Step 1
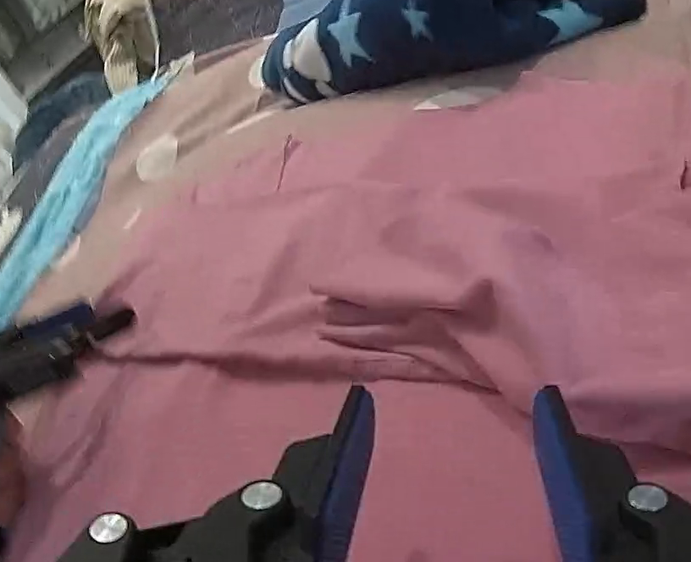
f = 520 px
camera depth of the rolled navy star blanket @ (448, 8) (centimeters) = 27.1
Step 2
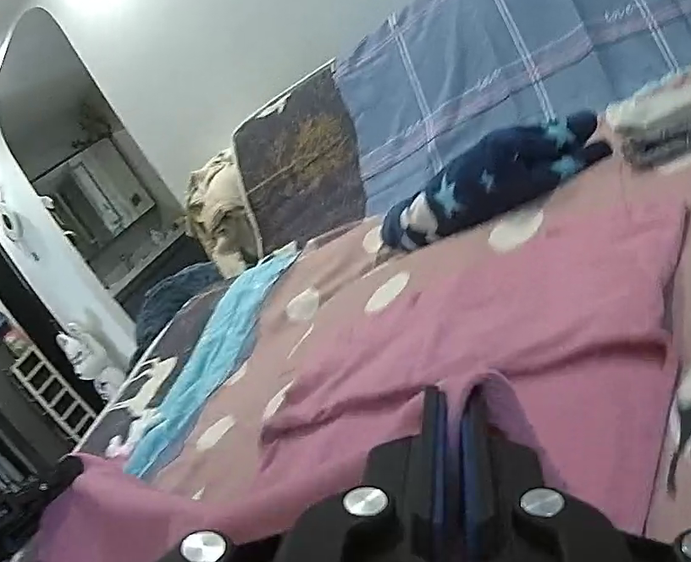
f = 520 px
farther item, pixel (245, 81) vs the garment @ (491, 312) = pixel (245, 81)
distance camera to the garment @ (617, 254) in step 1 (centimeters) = 16.1
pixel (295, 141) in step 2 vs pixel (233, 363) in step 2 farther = pixel (295, 141) in step 2
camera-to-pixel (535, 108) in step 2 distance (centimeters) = 105.9
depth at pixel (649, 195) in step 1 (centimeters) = 16.6
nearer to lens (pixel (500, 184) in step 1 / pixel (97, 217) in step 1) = pixel (500, 184) in step 1
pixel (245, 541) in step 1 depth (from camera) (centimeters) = 7.1
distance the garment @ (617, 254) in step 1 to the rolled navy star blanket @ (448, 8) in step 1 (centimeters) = 19.0
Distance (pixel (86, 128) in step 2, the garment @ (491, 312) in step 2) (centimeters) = 440.6
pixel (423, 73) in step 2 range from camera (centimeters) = 127.1
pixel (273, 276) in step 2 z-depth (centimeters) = 112.4
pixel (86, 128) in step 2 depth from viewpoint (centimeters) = 392.4
